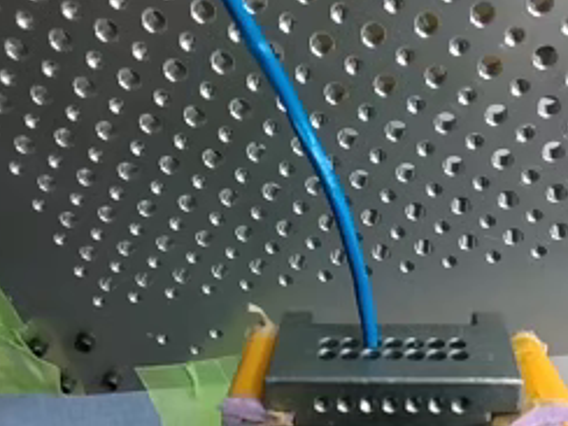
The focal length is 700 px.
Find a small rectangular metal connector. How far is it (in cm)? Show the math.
Position in the image: (438, 380)
Endpoints: (271, 369), (518, 372)
Size in the image = √((518 - 271)² + (372 - 369)²) = 247 px
Physical size ≈ 4.2 cm
Depth = focal length × physical size / size in the image = 700 × 4.2 / 247 = 11.9 cm
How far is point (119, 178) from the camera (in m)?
0.309
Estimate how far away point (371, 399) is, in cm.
11.9
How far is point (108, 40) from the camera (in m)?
0.270
